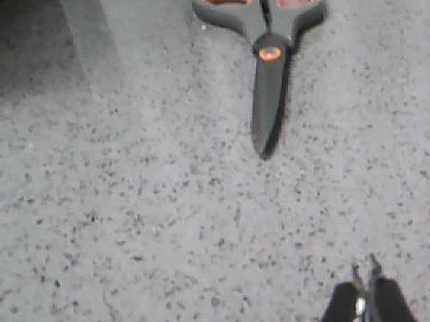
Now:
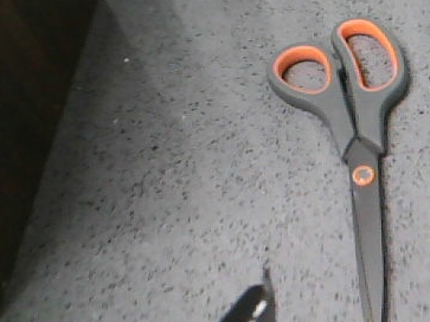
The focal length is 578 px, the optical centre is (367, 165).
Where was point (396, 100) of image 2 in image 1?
[311, 22]
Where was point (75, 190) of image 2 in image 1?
out of view
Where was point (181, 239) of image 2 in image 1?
[77, 95]
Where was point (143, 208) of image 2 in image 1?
[44, 76]
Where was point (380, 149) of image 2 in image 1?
[290, 43]
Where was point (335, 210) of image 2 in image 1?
[239, 81]
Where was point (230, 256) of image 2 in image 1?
[125, 105]
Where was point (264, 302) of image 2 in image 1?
on the gripper
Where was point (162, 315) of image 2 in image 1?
[41, 139]
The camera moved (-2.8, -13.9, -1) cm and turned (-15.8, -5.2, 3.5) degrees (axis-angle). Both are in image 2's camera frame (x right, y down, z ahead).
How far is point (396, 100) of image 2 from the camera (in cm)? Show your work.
In image 1: (311, 22)
Lens distortion: small
Without the rotation = (311, 22) rotated by (15.8, 5.2, -3.5) degrees = (346, -161)
Shift in y = -161 - 100 = -261 px
Pixels from centre = -161 - 165 = -326 px
Depth = (focal length · move down - pixels from centre · move ahead) / shift = (578 · (-13.9) - (-326) · (-1)) / (-261) = (-8034.2 - 326) / (-261) = -8360.2 / (-261) = 32.0 cm
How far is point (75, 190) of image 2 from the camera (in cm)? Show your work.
In image 1: out of view, so can't triangulate
Depth ≈ 30.9 cm
